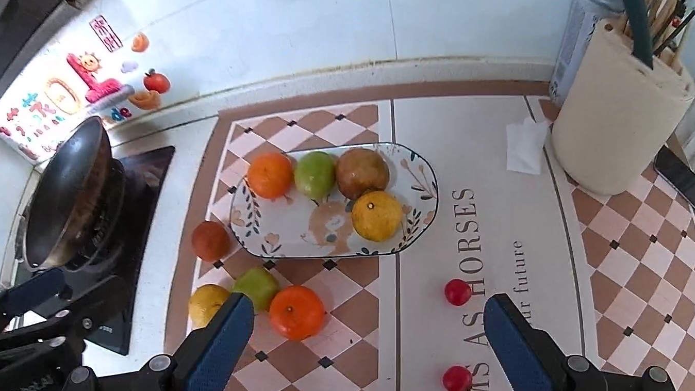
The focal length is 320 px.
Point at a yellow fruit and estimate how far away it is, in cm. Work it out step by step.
Location: (376, 214)
Opposite edges: (364, 237), (388, 193)
Apparent span = sqrt((388 - 364)**2 + (237 - 193)**2) = 50 px
Real span ~ 5.5 cm
Depth = focal length * real span / apparent span = 320 * 5.5 / 50 = 35.2 cm
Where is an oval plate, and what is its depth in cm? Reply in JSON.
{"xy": [293, 225], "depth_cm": 41.3}
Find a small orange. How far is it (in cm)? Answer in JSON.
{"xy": [296, 309], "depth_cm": 32.5}
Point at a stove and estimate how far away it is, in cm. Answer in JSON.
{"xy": [121, 230], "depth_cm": 45.9}
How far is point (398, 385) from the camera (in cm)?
31.4
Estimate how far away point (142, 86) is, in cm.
47.5
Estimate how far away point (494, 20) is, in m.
0.389
